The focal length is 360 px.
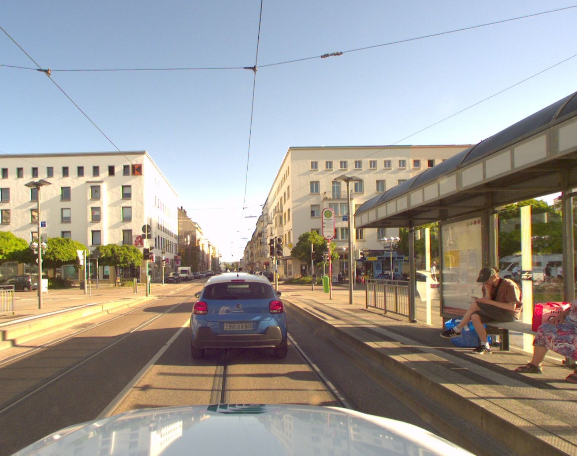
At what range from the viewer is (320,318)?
8832 millimetres

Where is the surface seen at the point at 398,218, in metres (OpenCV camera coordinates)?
(2.52, -0.18, 9.05)

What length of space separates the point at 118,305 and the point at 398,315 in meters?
10.9

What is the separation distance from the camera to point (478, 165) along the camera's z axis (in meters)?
4.66

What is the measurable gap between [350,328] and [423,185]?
9.90ft

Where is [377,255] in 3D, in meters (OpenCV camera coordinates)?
(9.41, 3.11, 40.96)

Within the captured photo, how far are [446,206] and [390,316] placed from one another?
330 centimetres

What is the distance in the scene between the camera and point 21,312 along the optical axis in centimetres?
1054

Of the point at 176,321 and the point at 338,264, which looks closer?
the point at 176,321

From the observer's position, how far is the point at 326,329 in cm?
809

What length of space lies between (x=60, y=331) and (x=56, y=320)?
0.61 m

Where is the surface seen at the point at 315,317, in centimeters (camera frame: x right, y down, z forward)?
(64, 231, 928)

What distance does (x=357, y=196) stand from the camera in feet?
168

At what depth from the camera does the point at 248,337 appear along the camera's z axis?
566 centimetres

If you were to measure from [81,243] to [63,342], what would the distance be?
145 ft

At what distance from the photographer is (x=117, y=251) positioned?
1413 inches

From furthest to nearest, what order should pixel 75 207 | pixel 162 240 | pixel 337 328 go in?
pixel 162 240 → pixel 75 207 → pixel 337 328

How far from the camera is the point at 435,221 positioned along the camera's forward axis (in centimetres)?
814

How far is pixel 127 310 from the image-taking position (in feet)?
43.6

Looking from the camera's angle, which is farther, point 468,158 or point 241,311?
point 241,311

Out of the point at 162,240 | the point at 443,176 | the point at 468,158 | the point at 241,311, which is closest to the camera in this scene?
the point at 468,158

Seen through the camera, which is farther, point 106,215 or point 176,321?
point 106,215

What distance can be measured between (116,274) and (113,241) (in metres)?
4.43
